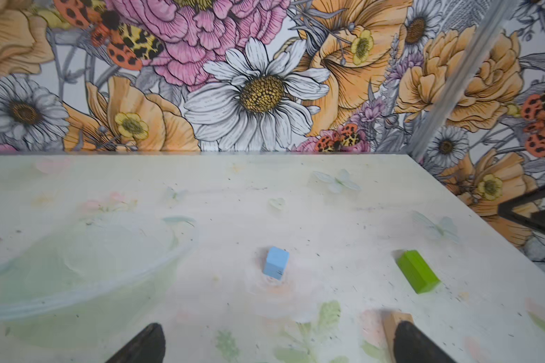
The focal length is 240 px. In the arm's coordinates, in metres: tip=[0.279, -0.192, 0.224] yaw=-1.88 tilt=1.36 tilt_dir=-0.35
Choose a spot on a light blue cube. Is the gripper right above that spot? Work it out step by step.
Light blue cube: pixel (278, 256)
Spot straight below the gripper: below the picture
Offset right in the picture ≈ 0.036 m
Offset up in the picture ≈ 0.184 m
Picture right, in the arm's axes = (cos(yaw), sin(yaw)) = (cos(-1.88), sin(-1.88)) = (-0.304, -0.953)
Picture up, in the arm's axes = (-sin(yaw), cos(yaw)) = (0.953, -0.304)
Move = offset right × picture right + offset up × picture up = 0.036 × (-0.304, -0.953) + 0.184 × (0.953, -0.304) = (0.164, -0.090) m
Target = tip + move = (0.279, -0.192) + (0.164, -0.090) = (0.443, -0.282) m
Length of the move = √(0.164² + (-0.090)²) = 0.187 m
Lined up (within 0.02 m)? 0.187 ≥ 0.02, so no
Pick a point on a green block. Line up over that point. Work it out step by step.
Green block: pixel (416, 270)
Spot straight below the gripper: below the picture
Offset right in the picture ≈ 0.267 m
Offset up in the picture ≈ 0.192 m
Picture right, in the arm's axes = (cos(yaw), sin(yaw)) = (cos(-1.88), sin(-1.88)) = (-0.304, -0.953)
Picture up, in the arm's axes = (-sin(yaw), cos(yaw)) = (0.953, -0.304)
Move = offset right × picture right + offset up × picture up = 0.267 × (-0.304, -0.953) + 0.192 × (0.953, -0.304) = (0.102, -0.313) m
Target = tip + move = (0.279, -0.192) + (0.102, -0.313) = (0.381, -0.505) m
Length of the move = √(0.102² + (-0.313)²) = 0.329 m
Already lined up (within 0.02 m)? 0.329 ≥ 0.02, so no
